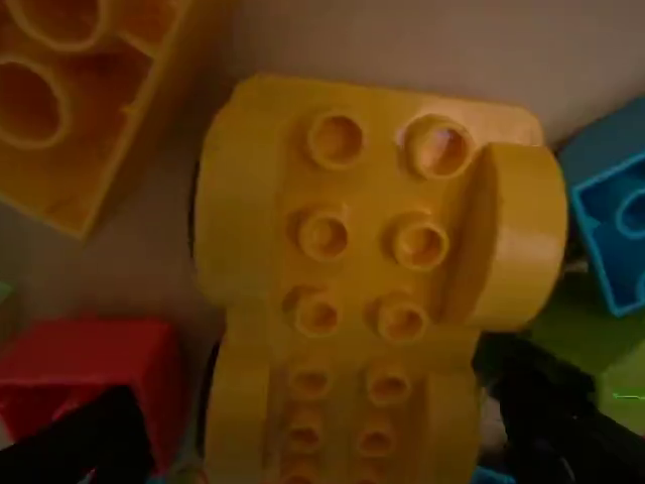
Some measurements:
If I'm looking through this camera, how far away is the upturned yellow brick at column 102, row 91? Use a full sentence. The estimated depth of the upturned yellow brick at column 102, row 91 from the camera is 0.060 m.
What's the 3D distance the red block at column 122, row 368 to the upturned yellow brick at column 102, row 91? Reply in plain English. Straight-line distance, the red block at column 122, row 368 to the upturned yellow brick at column 102, row 91: 0.054 m.
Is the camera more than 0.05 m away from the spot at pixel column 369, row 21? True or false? True
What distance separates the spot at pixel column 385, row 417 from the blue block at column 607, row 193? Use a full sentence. The vector from the spot at pixel column 385, row 417 to the blue block at column 607, row 193 has a length of 0.060 m.
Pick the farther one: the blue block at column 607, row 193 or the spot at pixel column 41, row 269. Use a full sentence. Seen from the camera, of the blue block at column 607, row 193 and the spot at pixel column 41, row 269 the further one is the spot at pixel column 41, row 269.
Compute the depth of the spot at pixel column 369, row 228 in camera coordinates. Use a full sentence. From the lens, the spot at pixel column 369, row 228 is about 0.066 m away.
